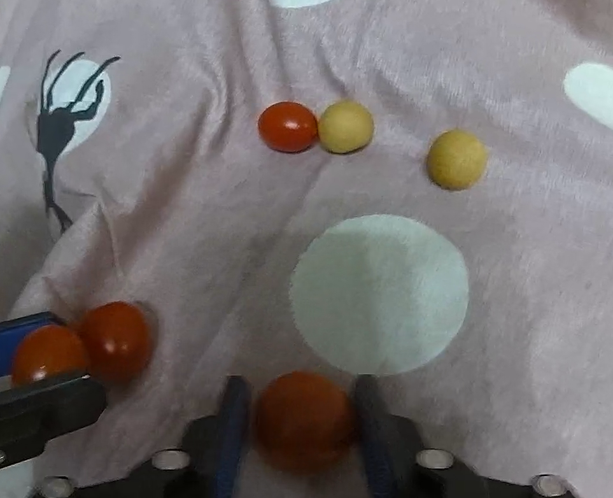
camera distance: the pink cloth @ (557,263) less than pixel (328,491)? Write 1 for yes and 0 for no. 0
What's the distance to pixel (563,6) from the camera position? 0.161 meters
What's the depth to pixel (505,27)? 0.176 meters
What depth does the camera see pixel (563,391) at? 0.112 meters
